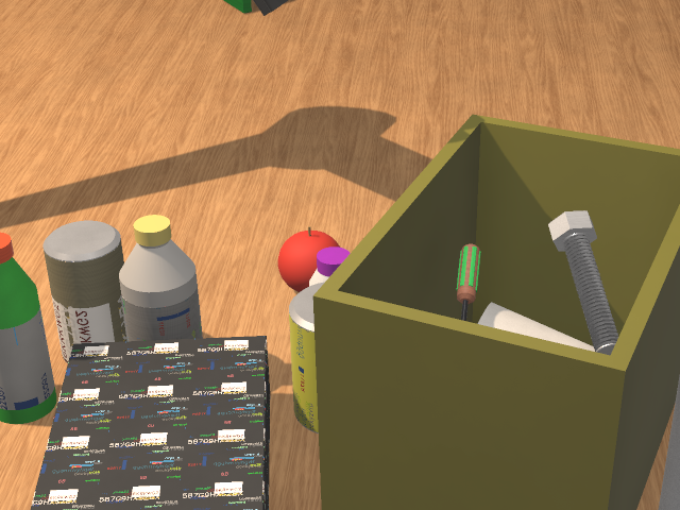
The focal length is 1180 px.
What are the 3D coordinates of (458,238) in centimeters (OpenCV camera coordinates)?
(9.8, -1.4, 98.1)

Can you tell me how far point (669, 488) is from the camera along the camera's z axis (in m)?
0.702

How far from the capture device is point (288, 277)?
113.4 cm

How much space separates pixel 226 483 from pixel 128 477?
72 millimetres

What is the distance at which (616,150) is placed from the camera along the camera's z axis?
0.932m

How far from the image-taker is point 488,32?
5.760 feet

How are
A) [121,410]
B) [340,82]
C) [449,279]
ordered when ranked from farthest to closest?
1. [340,82]
2. [449,279]
3. [121,410]

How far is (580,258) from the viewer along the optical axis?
886 millimetres

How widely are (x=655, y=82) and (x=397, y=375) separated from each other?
0.964m

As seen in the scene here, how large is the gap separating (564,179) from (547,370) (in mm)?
298

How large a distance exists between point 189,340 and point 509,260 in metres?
0.283

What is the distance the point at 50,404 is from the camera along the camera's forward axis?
1008 millimetres

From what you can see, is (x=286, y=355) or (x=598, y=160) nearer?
(x=598, y=160)

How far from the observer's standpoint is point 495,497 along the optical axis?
0.770 meters

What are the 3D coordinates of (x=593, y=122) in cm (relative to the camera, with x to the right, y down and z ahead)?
(31.7, -16.5, 148.0)

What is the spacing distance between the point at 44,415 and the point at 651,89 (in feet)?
3.073

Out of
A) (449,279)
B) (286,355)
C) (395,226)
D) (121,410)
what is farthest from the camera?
(286,355)

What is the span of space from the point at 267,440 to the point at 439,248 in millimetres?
203

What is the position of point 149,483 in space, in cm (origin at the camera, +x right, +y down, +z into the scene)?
(-13.5, 16.3, 84.0)

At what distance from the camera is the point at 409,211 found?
33.66 inches

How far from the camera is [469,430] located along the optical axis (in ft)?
2.468

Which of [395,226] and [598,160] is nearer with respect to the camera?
[395,226]

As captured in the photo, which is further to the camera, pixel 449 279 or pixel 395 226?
pixel 449 279
